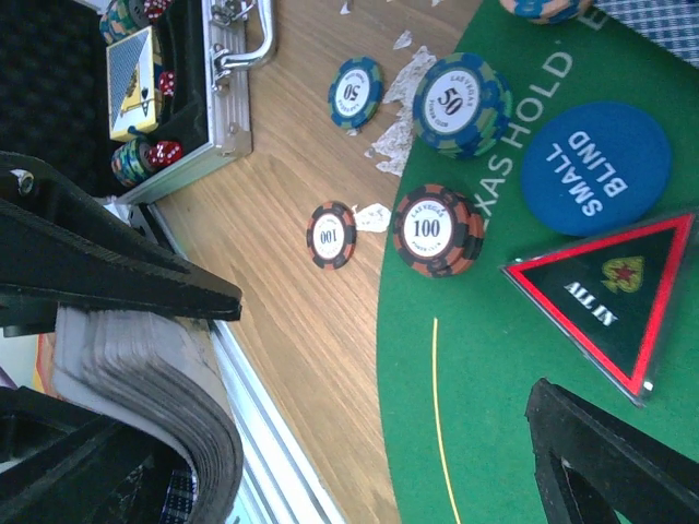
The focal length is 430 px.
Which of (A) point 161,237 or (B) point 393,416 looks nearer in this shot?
(B) point 393,416

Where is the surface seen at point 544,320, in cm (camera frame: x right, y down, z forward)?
(7.7, 2.3, 16.9)

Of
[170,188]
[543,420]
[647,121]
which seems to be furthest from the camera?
[170,188]

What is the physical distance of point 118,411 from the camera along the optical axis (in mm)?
73

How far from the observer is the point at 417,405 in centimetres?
21.3

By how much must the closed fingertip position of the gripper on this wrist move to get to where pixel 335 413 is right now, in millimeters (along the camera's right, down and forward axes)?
(-10, 57, 161)

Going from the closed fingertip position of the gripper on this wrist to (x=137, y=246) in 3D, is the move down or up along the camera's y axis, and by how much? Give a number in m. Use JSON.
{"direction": "up", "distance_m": 0.038}

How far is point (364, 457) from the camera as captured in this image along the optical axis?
24.0 centimetres

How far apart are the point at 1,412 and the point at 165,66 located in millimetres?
341

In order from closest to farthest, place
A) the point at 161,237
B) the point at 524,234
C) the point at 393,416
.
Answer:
the point at 524,234 < the point at 393,416 < the point at 161,237

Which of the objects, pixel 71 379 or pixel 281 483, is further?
pixel 281 483

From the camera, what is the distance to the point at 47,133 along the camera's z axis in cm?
40.1

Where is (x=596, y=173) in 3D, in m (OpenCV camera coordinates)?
(0.088, -0.032, 0.151)

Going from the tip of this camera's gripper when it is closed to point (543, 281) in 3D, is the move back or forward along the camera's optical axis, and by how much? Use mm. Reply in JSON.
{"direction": "forward", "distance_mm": 63}

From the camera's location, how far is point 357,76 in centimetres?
23.5

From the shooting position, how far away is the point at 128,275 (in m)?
0.094

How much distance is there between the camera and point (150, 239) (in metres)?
0.432

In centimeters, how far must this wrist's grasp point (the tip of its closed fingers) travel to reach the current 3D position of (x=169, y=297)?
5.0

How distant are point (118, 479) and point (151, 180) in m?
0.334

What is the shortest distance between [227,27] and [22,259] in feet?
0.911

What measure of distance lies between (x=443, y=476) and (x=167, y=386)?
168mm

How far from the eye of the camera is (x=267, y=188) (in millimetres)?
302

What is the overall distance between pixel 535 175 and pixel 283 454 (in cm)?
24.0

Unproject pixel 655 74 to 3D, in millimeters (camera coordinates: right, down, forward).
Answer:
(103, -64, 142)

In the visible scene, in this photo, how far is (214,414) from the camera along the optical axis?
8.0 cm

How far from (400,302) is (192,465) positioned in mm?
151

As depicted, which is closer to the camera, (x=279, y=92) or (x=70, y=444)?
(x=70, y=444)
